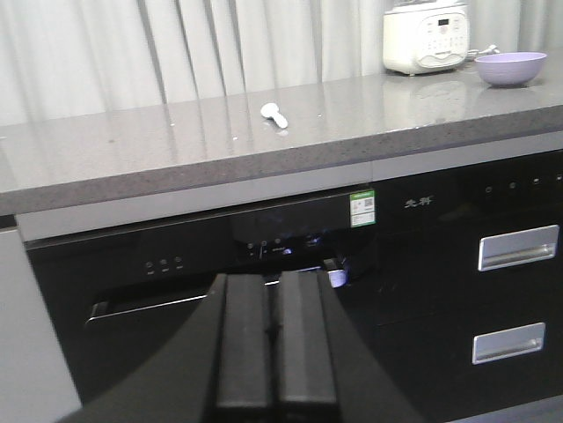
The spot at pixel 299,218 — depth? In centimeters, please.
Around 77.0 cm
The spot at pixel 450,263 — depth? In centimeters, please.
Around 86.1 cm
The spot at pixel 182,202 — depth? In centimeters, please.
Around 73.3 cm
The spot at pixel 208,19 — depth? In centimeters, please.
Around 124.0 cm
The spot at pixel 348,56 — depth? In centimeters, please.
Around 131.3 cm
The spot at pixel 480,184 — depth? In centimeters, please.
Around 81.0 cm
